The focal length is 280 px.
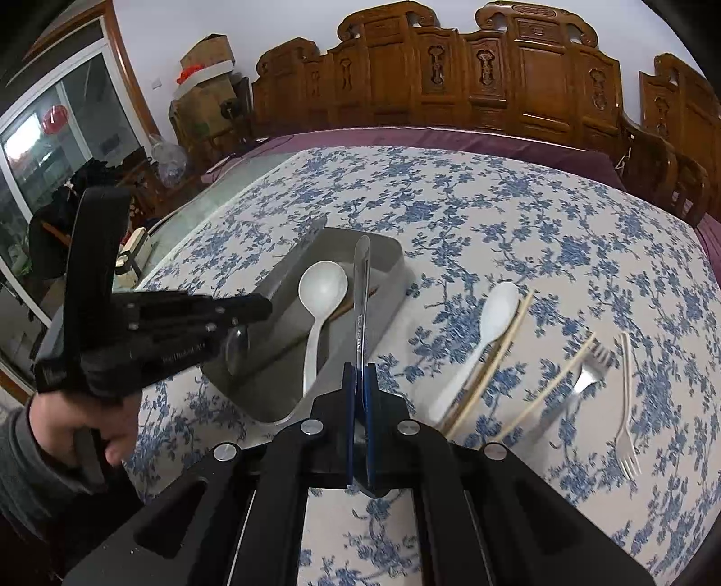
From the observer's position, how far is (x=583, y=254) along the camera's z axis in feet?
0.876

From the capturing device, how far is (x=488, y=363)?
8.62 inches

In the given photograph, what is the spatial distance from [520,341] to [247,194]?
2.110 ft

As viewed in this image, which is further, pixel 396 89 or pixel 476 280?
pixel 396 89

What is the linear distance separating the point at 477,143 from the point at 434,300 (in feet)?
2.796

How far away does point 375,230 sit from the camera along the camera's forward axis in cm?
37.9

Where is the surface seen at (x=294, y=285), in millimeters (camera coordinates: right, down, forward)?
(-75, -22, 314)

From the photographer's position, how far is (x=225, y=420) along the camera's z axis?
23.8 cm

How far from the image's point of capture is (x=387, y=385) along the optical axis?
0.759 ft

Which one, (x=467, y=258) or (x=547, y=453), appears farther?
(x=467, y=258)

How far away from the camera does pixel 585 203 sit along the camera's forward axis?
0.327 meters

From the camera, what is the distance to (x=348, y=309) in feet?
0.955

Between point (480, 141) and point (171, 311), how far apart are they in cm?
105.7

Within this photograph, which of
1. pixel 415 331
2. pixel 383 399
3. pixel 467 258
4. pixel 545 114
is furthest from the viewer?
pixel 545 114

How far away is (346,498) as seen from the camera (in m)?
0.174

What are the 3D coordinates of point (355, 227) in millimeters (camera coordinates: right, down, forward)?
(-5, -111, 393)

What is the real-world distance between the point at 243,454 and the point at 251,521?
2.8cm

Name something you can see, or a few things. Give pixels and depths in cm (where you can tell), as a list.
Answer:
- white spoon (494, 316): 23.7 cm
- white plastic fork (627, 406)
- metal fork (586, 374): 18.2 cm
